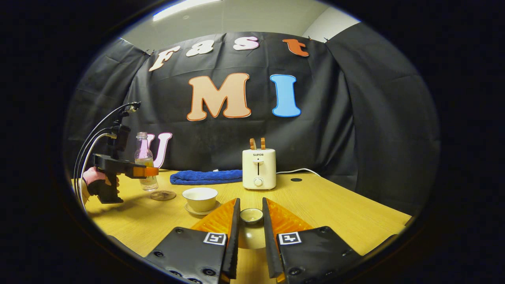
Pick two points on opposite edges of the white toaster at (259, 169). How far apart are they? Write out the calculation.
Actual size ≈ 12.6 cm
Edge pixels: (242, 169), (275, 169)
Apparent size = 275 − 242 = 33 px
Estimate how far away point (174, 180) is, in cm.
47.9
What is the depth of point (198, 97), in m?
0.689
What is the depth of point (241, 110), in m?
0.698
